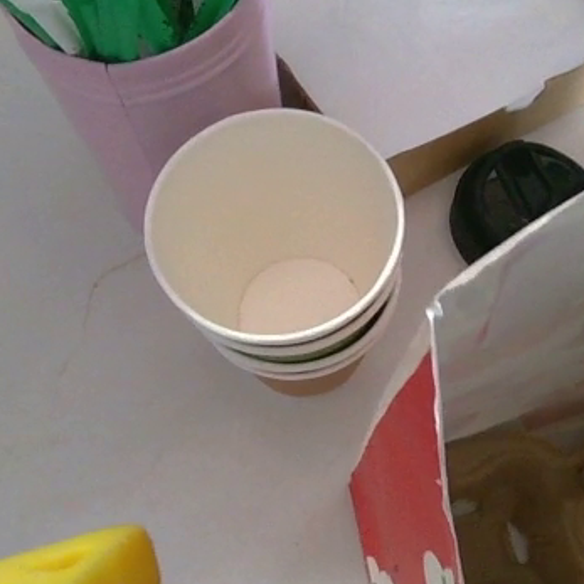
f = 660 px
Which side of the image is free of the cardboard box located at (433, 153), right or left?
Left.
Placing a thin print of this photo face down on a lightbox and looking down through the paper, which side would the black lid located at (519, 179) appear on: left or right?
Left.
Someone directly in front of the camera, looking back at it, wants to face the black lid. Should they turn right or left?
Left.
